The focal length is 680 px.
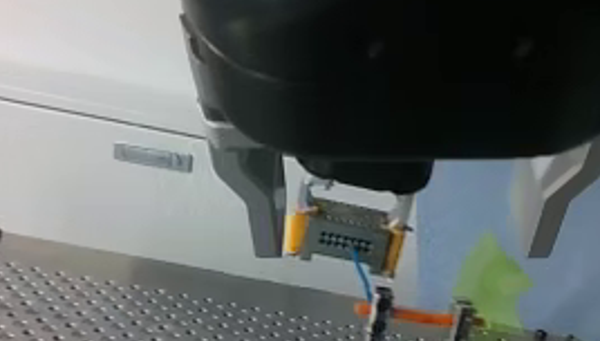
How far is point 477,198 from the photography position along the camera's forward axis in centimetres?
96.3

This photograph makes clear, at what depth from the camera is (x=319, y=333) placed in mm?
536

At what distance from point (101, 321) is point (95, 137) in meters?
0.616

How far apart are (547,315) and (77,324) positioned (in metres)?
0.546

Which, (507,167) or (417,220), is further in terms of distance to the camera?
(507,167)

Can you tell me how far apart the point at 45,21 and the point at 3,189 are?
0.356 metres

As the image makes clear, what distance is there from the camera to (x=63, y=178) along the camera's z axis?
1.083 m

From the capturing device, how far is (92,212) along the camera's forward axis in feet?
3.586

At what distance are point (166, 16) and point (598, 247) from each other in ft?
2.770

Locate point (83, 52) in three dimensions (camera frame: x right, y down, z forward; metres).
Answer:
(-0.392, -0.212, 1.295)

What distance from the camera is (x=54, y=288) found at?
53.7 cm

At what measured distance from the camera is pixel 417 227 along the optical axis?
0.935 meters

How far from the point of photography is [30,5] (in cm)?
128.5

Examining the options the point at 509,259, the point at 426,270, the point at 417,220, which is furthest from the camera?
the point at 417,220

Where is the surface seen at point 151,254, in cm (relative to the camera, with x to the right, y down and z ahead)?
(-23.8, 13.5, 110.4)

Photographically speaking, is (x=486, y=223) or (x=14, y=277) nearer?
(x=14, y=277)

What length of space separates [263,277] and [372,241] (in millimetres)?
764

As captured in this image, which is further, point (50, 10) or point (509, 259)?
point (50, 10)

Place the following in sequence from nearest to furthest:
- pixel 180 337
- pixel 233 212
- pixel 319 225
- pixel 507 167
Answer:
pixel 319 225
pixel 180 337
pixel 507 167
pixel 233 212

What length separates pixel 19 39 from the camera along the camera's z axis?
1.297 meters

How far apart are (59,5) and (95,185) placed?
1.282 ft

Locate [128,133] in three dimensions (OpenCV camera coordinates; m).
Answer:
(-0.259, -0.055, 1.064)

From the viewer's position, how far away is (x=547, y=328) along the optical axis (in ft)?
2.530
